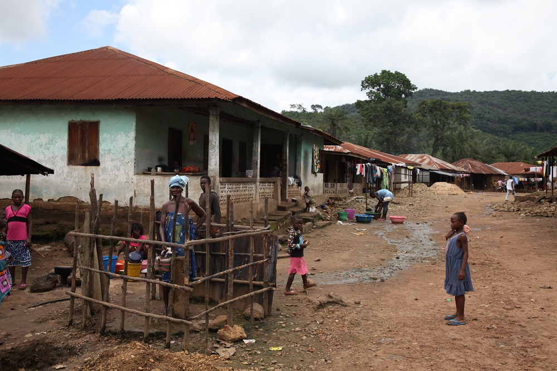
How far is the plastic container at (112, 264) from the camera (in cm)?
718.8
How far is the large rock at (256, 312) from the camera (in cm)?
577.9
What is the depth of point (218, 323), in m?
5.27
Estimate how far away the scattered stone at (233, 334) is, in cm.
502.0
